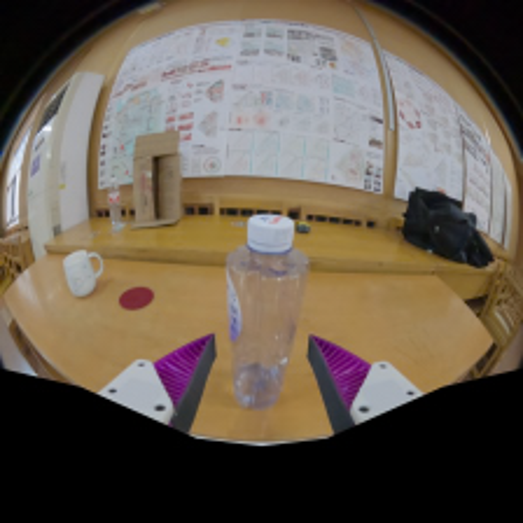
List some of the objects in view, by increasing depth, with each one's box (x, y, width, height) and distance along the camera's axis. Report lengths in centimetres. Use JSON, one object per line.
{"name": "clear plastic bottle", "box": [226, 215, 82, 194], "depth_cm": 12.8}
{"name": "red round coaster", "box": [119, 287, 35, 24], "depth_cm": 40.1}
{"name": "clear plastic bottle", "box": [107, 175, 17, 56], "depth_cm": 71.6}
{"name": "cardboard box", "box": [131, 131, 51, 98], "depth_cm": 76.8}

